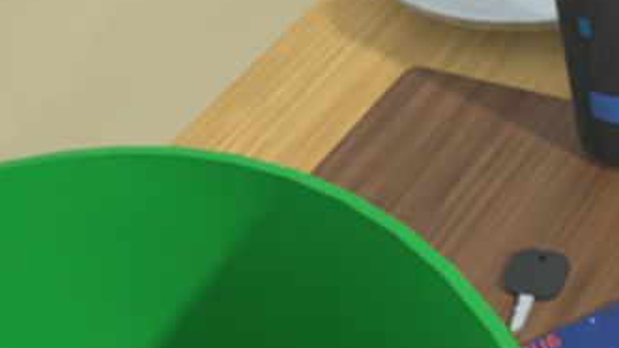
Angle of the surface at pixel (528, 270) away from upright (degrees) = 89
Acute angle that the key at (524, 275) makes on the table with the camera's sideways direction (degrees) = 62
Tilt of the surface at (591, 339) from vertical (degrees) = 90
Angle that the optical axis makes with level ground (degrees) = 39
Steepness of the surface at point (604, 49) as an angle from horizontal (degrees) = 90
